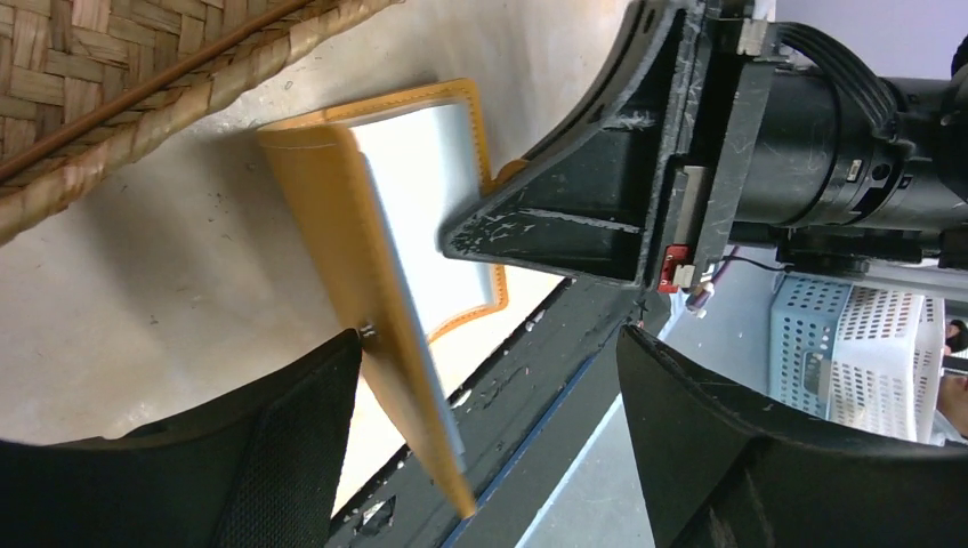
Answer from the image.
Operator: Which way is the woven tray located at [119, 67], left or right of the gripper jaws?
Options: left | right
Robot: left
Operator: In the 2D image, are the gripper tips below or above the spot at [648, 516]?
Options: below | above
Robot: above
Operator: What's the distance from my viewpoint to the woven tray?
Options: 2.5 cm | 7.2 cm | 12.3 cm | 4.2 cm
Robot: 12.3 cm
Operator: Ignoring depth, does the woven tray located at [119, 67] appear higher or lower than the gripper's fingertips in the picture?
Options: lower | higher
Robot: higher
